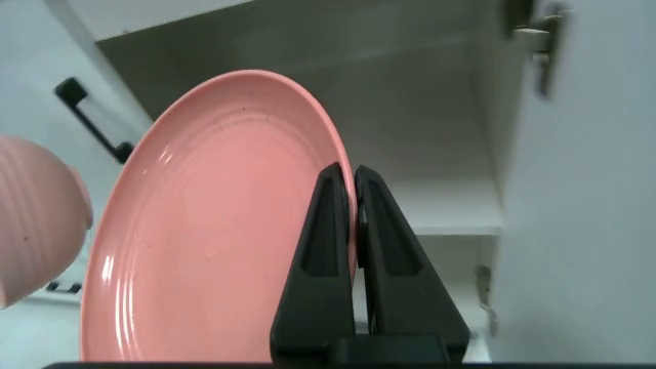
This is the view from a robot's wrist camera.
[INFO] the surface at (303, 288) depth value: 2.9 inches.
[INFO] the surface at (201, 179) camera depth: 6.9 inches.
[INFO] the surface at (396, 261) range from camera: 3.3 inches.
